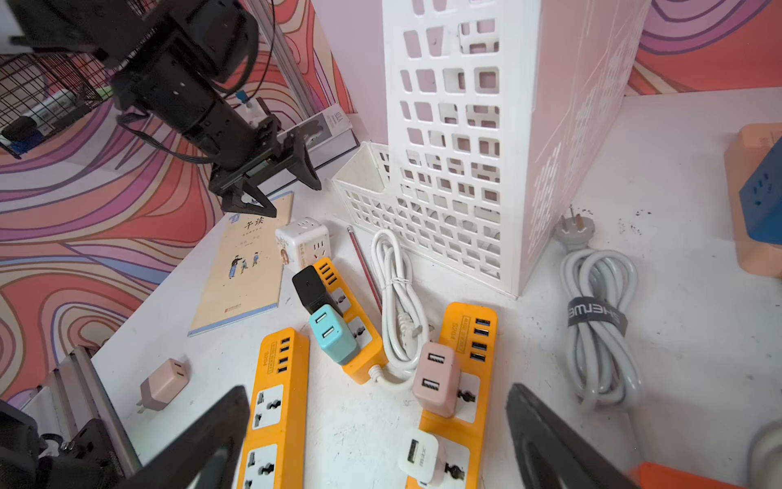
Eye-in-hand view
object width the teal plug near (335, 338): 0.030 meters
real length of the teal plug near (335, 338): 0.056 meters
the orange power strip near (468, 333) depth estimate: 0.259 meters
